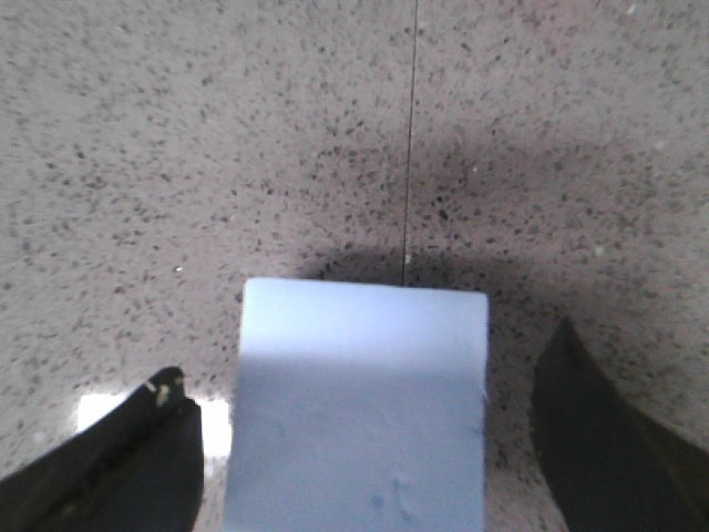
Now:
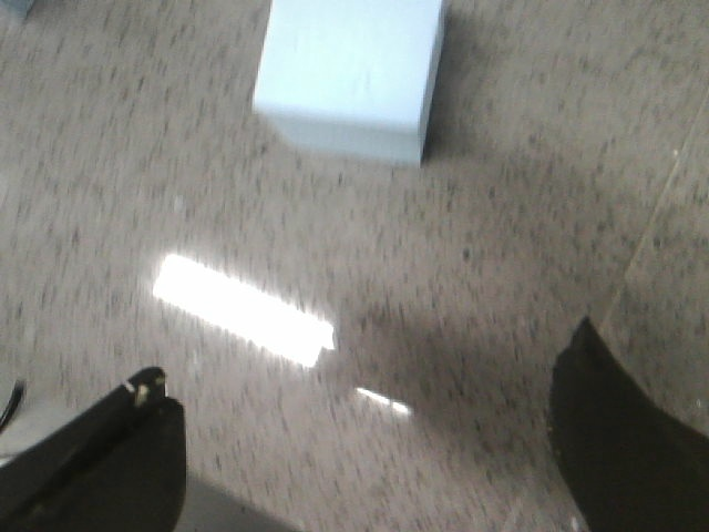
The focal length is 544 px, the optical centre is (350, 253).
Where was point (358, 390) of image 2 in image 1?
out of view
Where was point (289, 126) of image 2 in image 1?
out of view
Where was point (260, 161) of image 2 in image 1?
out of view
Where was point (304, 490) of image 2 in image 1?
out of view
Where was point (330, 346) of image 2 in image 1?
out of view
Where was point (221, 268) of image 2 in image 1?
out of view
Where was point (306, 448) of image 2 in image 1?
out of view
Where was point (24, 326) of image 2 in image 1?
out of view
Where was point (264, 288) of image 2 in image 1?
out of view
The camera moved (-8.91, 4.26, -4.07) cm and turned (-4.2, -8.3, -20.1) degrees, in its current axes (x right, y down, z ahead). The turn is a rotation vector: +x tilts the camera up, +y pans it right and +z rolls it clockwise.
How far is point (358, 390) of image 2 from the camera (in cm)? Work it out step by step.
Same point in image 1: out of view, so can't triangulate
Depth ~ 23.9 cm
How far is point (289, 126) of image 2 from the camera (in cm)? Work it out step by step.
Same point in image 1: out of view, so can't triangulate
Depth ~ 20.8 cm
